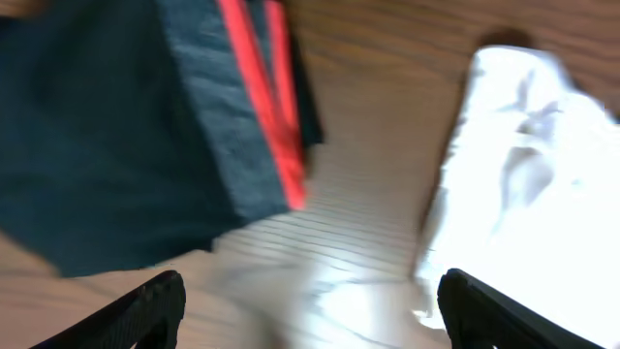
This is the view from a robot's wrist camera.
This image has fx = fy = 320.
Input: Point to the black shorts.
Output: <87, 145>
Input: How far is the point at <110, 46> to the point at <604, 223>? Answer in metres.
Output: roughly 0.405 metres
Input: Tell which is farther away: the point at <508, 85> or the point at <118, 98>.
Output: the point at <508, 85>
